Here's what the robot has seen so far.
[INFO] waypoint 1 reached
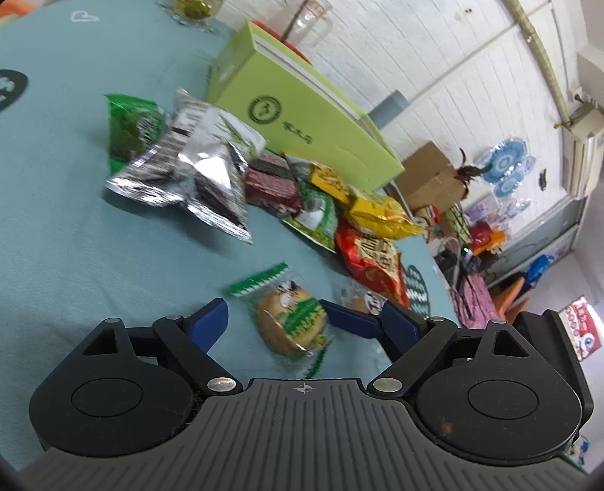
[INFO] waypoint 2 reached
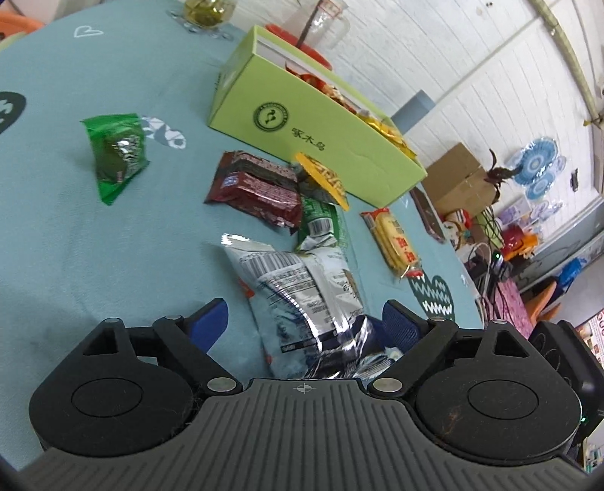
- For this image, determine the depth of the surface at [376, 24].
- 0.576 m
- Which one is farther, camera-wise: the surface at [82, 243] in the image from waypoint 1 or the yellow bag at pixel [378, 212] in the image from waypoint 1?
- the yellow bag at pixel [378, 212] in the image from waypoint 1
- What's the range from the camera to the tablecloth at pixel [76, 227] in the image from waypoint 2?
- 0.127 m
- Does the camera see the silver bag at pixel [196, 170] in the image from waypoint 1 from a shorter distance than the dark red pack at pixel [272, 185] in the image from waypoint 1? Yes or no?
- yes
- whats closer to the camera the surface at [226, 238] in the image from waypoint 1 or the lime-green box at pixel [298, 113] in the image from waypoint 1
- the surface at [226, 238] in the image from waypoint 1
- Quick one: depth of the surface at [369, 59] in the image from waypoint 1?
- 0.700 m
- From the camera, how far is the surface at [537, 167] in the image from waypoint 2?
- 1.039 m
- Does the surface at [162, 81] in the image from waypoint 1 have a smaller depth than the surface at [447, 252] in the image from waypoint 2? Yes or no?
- yes
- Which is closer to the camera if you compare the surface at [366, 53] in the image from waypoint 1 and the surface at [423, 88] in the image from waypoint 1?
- the surface at [366, 53] in the image from waypoint 1
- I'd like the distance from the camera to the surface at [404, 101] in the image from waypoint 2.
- 0.778 m
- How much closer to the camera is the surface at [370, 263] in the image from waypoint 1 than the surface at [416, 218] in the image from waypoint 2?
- 0.252 m
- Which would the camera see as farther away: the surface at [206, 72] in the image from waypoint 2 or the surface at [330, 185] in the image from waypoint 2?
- the surface at [206, 72] in the image from waypoint 2
